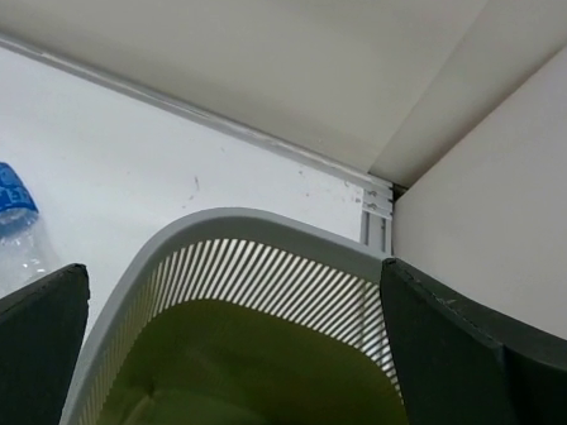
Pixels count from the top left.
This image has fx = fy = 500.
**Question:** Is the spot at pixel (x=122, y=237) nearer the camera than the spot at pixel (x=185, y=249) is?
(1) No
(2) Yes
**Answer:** 1

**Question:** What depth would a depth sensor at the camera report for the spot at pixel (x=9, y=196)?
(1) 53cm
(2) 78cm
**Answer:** 1

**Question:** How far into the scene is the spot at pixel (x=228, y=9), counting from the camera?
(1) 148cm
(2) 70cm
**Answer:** 2

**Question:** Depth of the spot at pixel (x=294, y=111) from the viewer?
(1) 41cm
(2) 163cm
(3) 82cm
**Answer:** 3

